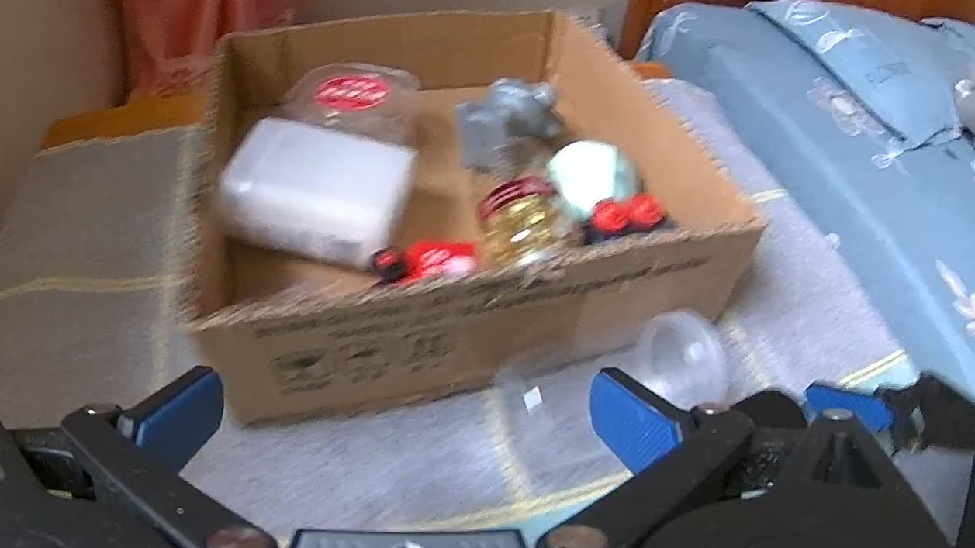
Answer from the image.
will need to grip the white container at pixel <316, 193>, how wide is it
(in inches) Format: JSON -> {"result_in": 3.4}
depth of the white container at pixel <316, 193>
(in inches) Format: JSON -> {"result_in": 10.3}
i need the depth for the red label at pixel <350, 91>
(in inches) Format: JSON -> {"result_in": 13.1}
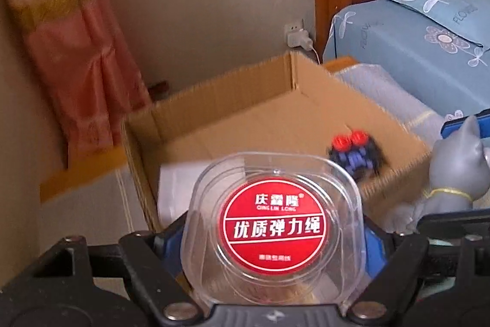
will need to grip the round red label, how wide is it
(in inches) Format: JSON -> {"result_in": 1.6}
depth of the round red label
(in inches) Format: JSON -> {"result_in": 4.4}
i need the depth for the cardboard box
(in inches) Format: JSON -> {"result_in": 17.5}
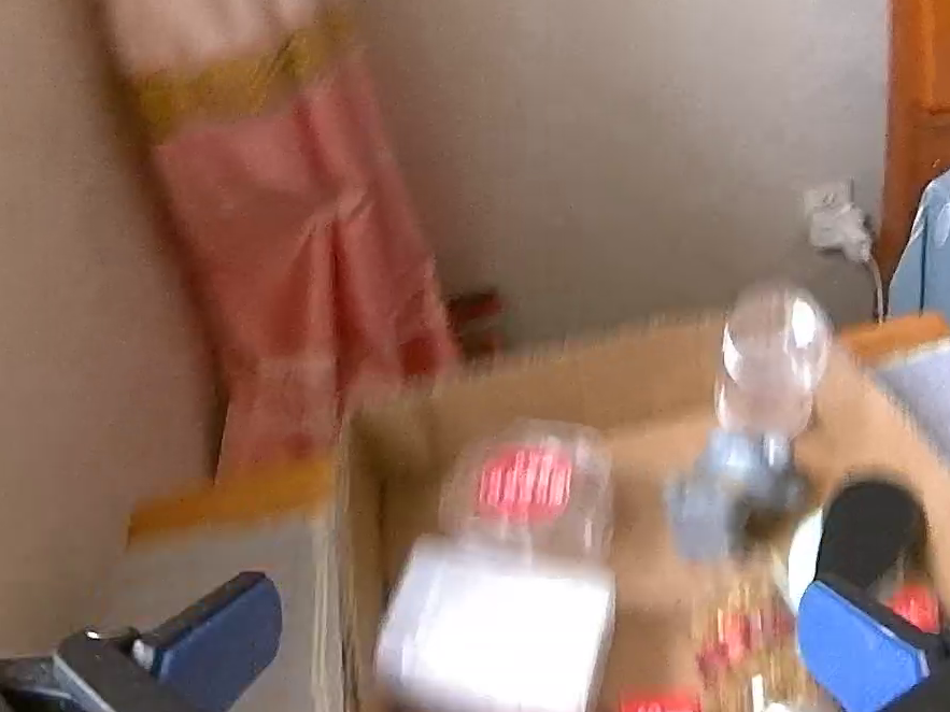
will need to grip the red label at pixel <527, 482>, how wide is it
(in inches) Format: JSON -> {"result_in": 1.7}
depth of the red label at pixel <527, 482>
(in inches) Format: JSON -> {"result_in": 14.2}
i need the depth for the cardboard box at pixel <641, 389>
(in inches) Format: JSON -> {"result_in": 16.9}
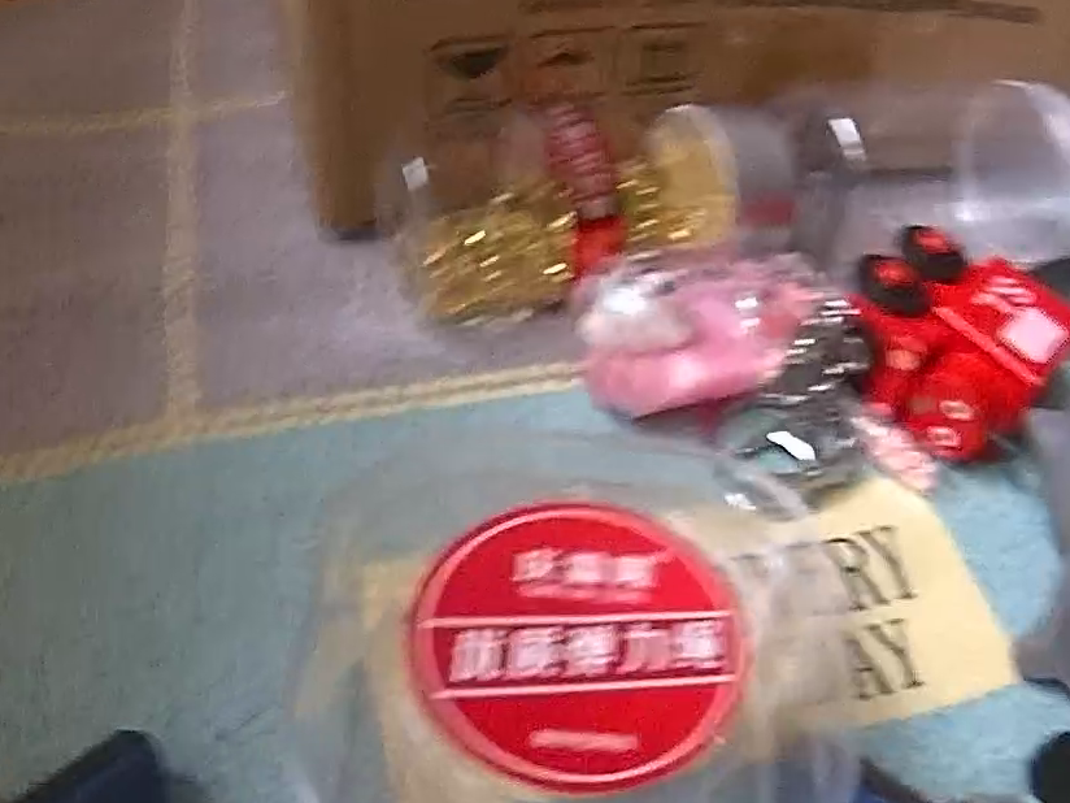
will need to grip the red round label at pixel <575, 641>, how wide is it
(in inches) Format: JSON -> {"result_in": 1.7}
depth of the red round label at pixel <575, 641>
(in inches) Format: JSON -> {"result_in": 4.7}
